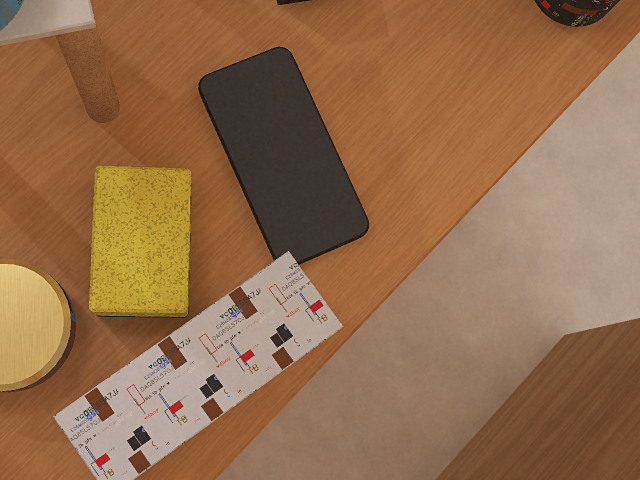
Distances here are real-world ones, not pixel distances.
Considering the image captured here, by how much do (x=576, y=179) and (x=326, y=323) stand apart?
3.632 ft

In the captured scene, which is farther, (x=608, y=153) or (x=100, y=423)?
(x=608, y=153)

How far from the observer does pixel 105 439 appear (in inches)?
23.65

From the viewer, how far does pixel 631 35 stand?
77.1 centimetres

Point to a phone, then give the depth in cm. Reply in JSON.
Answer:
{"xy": [283, 156], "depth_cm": 71.9}

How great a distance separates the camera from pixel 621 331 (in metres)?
1.339

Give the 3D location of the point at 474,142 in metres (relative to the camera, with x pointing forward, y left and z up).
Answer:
(0.744, -0.112, 0.071)

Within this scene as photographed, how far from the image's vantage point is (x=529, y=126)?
0.750 m

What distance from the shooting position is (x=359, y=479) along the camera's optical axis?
153.0 cm

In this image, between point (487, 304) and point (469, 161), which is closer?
point (469, 161)

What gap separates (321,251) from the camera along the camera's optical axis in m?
0.711

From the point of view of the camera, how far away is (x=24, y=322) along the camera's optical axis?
655mm

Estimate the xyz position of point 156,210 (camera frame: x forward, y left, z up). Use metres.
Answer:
(0.675, 0.107, 0.019)

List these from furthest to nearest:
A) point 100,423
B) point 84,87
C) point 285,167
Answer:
point 285,167 → point 84,87 → point 100,423

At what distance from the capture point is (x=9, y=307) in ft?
2.152

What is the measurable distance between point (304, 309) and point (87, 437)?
148 millimetres

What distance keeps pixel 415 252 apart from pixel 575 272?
955mm

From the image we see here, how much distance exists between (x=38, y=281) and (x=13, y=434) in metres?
0.105
